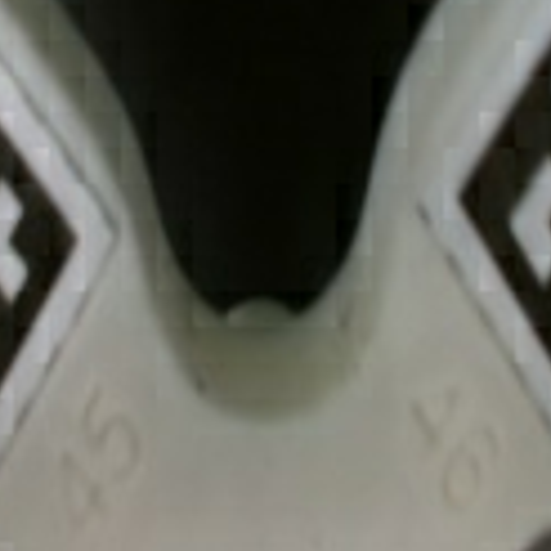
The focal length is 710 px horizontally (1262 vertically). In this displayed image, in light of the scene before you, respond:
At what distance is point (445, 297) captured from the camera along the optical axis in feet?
0.23

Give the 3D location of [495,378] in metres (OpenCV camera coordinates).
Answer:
(0.022, 0.006, 0.073)

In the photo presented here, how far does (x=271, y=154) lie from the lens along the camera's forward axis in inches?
4.28

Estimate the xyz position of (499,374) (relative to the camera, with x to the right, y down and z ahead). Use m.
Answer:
(0.022, 0.005, 0.073)

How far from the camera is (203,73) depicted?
0.346 feet

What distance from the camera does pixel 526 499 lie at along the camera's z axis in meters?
0.08

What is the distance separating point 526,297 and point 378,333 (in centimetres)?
1.4

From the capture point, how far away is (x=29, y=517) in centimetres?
7.4

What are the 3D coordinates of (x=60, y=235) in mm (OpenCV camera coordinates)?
(-21, -2, 68)

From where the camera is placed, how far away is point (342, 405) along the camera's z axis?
7.3 cm

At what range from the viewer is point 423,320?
7.1cm

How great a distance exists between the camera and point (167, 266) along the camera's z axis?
0.07 meters

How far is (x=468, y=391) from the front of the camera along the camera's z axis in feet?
0.24

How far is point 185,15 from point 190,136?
11mm

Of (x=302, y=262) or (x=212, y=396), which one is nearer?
(x=212, y=396)

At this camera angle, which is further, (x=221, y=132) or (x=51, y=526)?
(x=221, y=132)

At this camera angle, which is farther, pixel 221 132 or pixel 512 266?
pixel 221 132

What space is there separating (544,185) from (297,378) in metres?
0.03

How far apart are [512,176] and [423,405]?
0.01m

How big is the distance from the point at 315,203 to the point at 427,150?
0.04 metres

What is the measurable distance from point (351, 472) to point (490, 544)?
0.01 m
